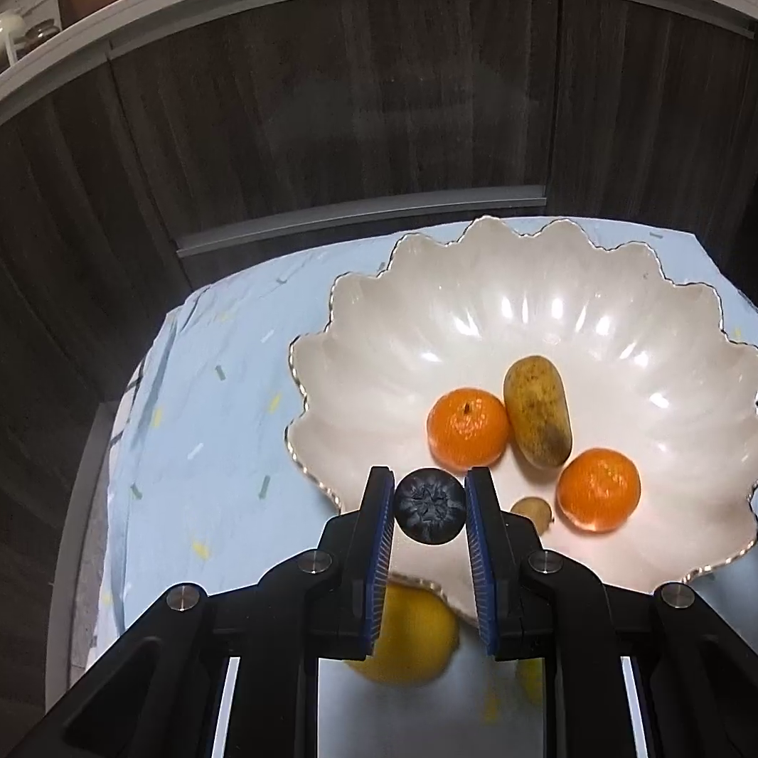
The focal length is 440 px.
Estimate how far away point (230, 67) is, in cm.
40.5
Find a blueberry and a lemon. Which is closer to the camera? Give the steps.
Blueberry: at (427, 496), depth ≈ 11.4 cm
Lemon: at (416, 644), depth ≈ 15.5 cm
Depths: 11.4 < 15.5
Answer: blueberry
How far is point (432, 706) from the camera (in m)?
0.168
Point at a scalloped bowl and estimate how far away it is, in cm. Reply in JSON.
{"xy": [656, 384], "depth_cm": 27.8}
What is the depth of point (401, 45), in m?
0.425
